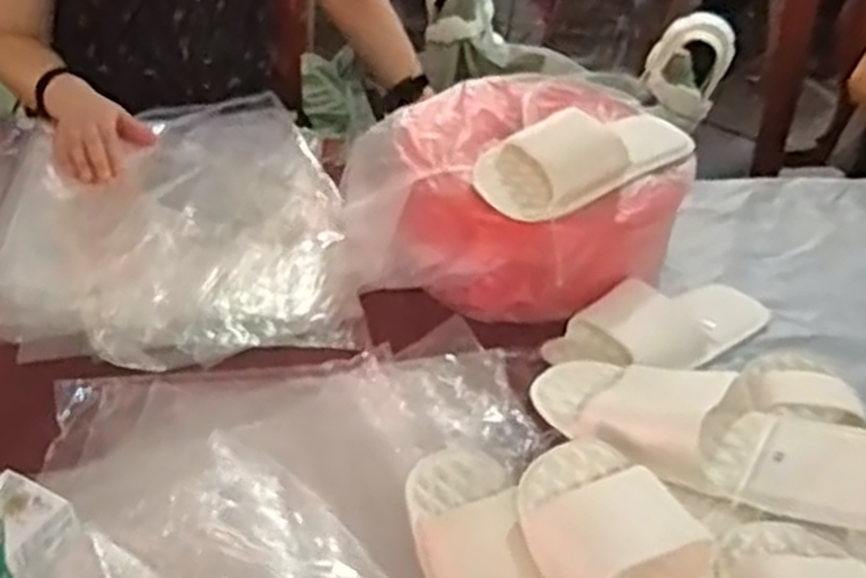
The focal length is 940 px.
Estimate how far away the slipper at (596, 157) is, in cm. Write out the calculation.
Edge pixels: (484, 202), (662, 118)
Physical size across the line of sight: about 18.3 cm
Size in pixels = sqrt((662 - 484)^2 + (202 - 118)^2) = 197 px
Distance from the camera = focal length * physical size / size in pixels = 940 * 18.3 / 197 = 87.3 cm
